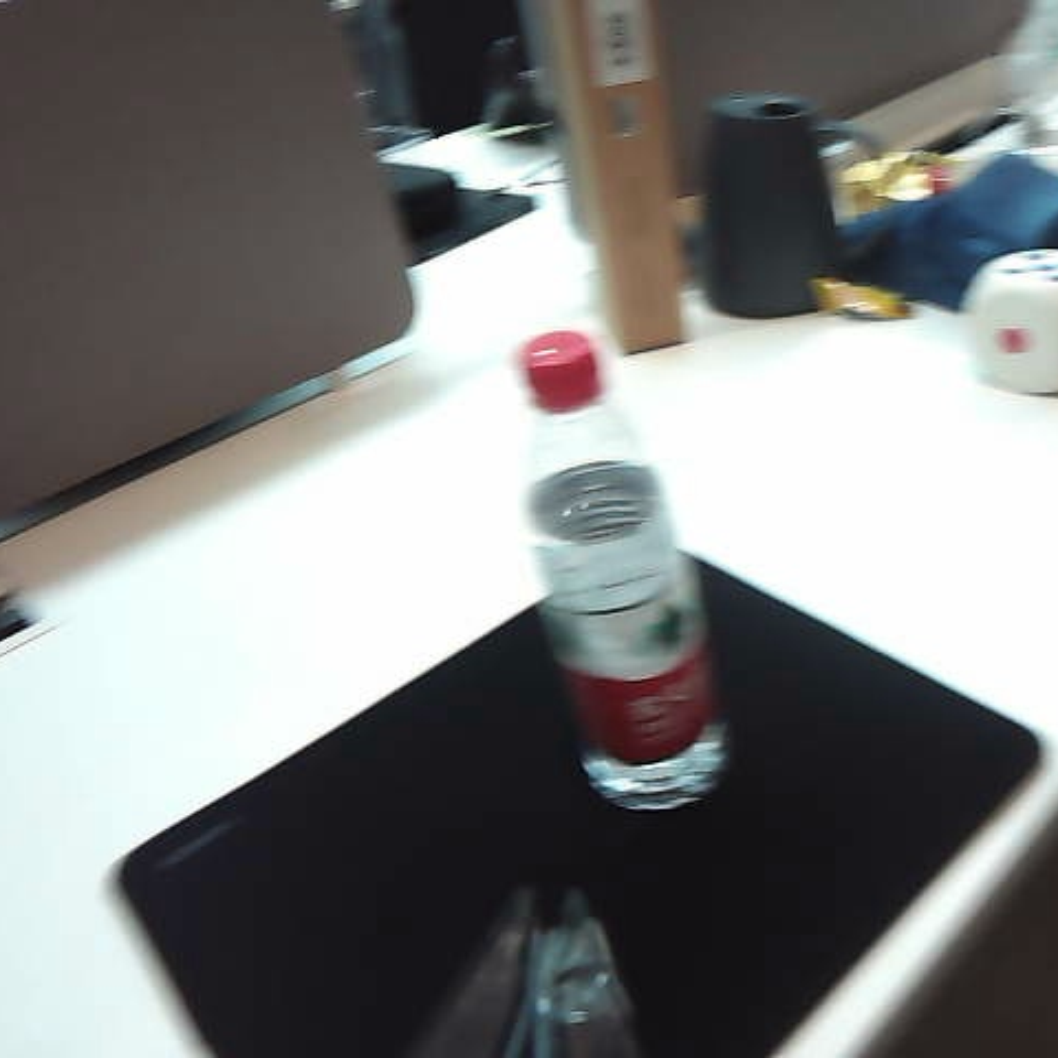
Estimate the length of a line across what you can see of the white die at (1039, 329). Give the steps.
Real size ~ 10.5 cm
Edge pixels: (1039, 250), (1039, 393)
Size in the image = 393 - 250 = 143 px
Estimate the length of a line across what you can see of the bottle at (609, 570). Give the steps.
Real size ~ 5.9 cm
Edge pixels: (544, 583), (687, 555)
Size in the image = sqrt((687 - 544)**2 + (583 - 555)**2) = 146 px
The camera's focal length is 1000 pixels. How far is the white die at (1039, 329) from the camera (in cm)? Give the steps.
Distance = focal length * real size / size in the image = 1000 * 10.5 / 143 = 73.4 cm
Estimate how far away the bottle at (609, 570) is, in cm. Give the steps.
Distance = focal length * real size / size in the image = 1000 * 5.9 / 146 = 40.4 cm
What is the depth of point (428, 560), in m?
0.660
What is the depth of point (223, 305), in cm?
79.5
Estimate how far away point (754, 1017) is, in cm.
37.8
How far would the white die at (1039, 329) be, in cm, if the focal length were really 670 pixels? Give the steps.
Distance = focal length * real size / size in the image = 670 * 10.5 / 143 = 49.2 cm
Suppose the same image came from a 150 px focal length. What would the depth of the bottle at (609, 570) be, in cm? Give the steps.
Distance = focal length * real size / size in the image = 150 * 5.9 / 146 = 6.1 cm
